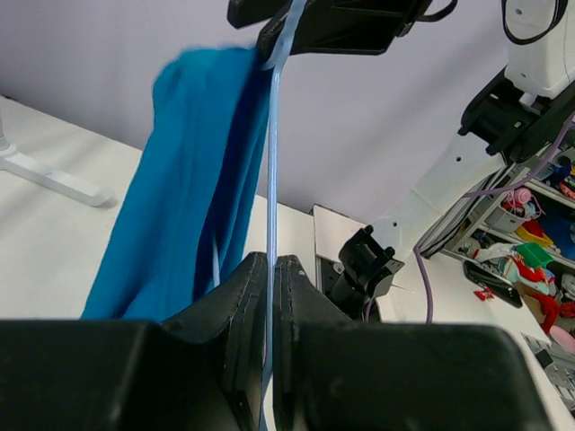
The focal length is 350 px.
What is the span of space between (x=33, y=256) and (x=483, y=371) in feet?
1.74

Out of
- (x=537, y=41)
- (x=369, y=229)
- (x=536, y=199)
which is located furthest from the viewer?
(x=536, y=199)

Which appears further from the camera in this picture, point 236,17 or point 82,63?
point 82,63

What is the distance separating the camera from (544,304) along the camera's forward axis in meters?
1.72

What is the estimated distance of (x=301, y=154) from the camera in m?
0.78

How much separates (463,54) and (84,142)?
733 mm

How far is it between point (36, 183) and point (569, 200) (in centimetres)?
228.4

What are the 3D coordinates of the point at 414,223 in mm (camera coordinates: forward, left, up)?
(479, -178, -3)

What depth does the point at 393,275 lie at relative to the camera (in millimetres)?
509

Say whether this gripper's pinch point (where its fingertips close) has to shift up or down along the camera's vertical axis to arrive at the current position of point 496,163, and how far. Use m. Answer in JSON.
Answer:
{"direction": "up", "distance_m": 0.089}

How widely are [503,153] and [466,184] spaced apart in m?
0.06

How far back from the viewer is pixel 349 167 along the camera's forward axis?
2.583ft

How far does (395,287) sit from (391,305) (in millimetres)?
61

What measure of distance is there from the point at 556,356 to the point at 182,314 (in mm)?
879

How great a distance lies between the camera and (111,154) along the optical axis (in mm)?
674

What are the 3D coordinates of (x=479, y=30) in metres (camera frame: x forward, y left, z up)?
(0.621, -0.350, 0.342)

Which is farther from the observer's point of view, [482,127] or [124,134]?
[124,134]

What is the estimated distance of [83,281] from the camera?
441mm

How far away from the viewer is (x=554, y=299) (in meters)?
1.82

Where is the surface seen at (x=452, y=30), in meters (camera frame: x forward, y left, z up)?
(0.624, -0.303, 0.342)

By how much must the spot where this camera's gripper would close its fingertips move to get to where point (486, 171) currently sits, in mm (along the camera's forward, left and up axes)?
(292, -262, 79)

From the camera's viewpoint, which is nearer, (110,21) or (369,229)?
(369,229)

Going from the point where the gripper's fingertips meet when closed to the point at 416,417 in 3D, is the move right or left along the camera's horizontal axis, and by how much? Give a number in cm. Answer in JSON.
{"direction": "right", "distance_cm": 1.6}

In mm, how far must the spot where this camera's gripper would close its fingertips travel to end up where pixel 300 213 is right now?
636

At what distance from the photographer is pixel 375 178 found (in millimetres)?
799

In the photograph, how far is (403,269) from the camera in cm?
77.4

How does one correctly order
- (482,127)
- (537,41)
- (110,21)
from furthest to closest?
(110,21) > (482,127) > (537,41)
